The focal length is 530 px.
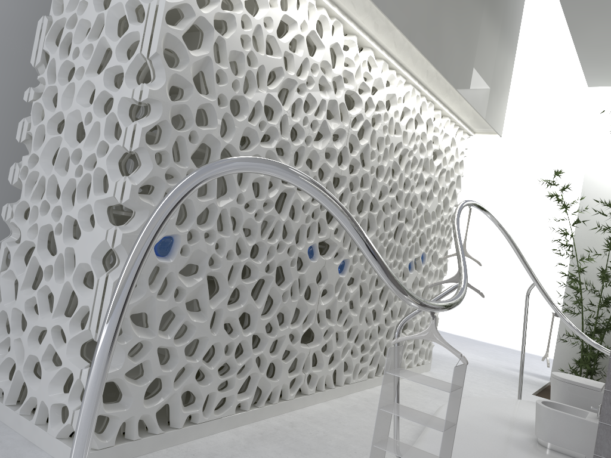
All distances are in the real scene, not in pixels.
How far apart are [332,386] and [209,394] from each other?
1587 mm

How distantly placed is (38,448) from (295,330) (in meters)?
1.94

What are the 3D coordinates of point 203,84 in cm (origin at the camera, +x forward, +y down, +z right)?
(316, -86, -61)

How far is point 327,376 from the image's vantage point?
4729 millimetres

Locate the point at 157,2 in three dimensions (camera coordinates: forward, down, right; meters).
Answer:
(2.85, -1.22, -0.80)

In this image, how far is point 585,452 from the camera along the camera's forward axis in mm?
3863

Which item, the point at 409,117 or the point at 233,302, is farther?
the point at 409,117

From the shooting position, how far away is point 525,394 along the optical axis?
6.47 meters

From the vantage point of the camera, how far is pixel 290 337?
429cm

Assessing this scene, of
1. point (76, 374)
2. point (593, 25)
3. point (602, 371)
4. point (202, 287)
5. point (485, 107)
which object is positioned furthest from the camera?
point (602, 371)

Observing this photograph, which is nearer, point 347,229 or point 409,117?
point 347,229

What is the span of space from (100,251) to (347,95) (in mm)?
2556

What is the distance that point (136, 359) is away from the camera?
2.96 metres

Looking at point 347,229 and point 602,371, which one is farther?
point 602,371

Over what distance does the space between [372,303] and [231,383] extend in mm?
2046

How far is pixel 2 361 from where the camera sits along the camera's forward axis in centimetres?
323

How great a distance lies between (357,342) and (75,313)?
9.68ft

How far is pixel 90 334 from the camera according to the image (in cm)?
283

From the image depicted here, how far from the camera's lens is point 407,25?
4174 mm

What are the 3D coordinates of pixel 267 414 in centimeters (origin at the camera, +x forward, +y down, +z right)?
(401, 141, -29)

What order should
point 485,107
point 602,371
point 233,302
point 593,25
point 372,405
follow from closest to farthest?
point 233,302 < point 372,405 < point 593,25 < point 485,107 < point 602,371

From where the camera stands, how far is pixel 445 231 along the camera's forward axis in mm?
6748

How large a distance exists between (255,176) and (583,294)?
5946 mm
